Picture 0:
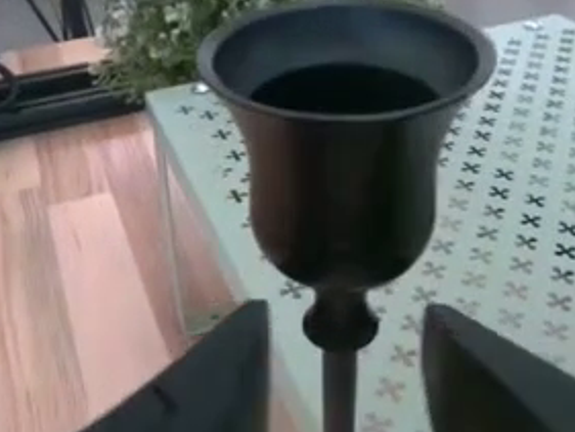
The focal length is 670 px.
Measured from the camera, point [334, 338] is 9 cm away.
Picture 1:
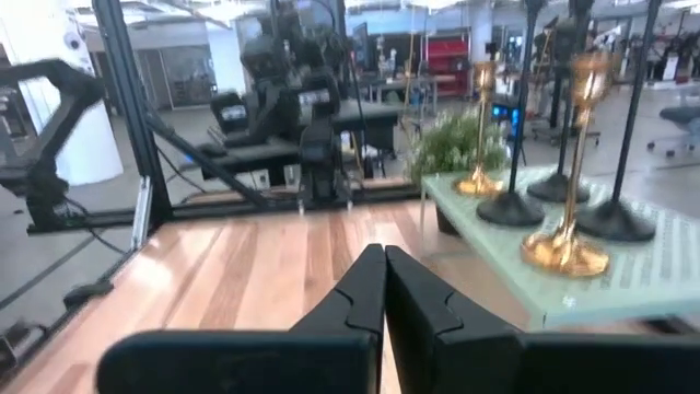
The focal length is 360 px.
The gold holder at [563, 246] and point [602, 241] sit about 7 cm from each other.
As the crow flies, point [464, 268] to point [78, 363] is 51 cm.
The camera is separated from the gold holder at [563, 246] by 29 cm.
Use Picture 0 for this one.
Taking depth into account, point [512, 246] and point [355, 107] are 12 cm apart.
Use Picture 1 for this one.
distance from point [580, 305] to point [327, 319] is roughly 25 cm
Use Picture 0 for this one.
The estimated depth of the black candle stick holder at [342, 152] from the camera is 7 cm.
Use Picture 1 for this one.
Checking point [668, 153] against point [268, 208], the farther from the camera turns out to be point [668, 153].
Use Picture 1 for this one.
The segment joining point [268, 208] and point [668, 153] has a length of 459 cm.
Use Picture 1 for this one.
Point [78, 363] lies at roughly 41 cm from the camera.
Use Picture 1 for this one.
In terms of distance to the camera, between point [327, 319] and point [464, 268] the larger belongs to point [464, 268].
